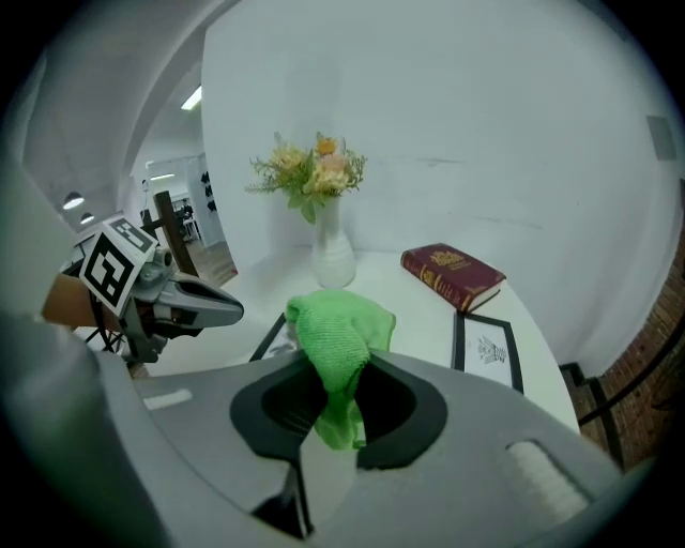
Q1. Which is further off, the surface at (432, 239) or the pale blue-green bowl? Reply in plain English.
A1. The camera can't see the pale blue-green bowl from here.

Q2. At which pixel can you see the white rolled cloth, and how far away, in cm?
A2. This image doesn't seem to have a white rolled cloth in it.

Q3. Point to the cloth, then give the depth in cm.
A3. (337, 331), 8.2 centimeters

